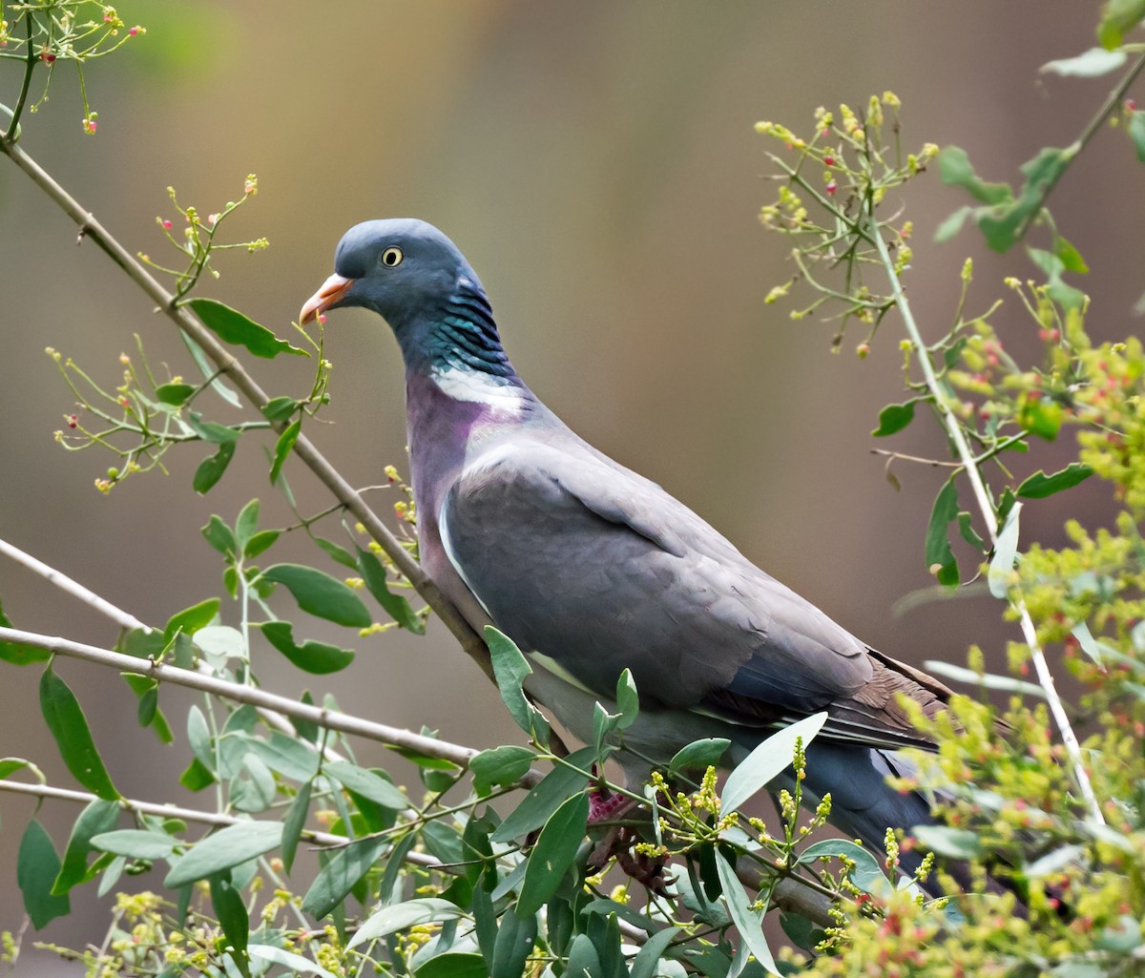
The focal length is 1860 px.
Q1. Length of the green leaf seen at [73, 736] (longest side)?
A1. 0.053 m

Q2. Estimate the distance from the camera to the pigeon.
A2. 0.806 m

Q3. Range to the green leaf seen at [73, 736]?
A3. 0.689 m

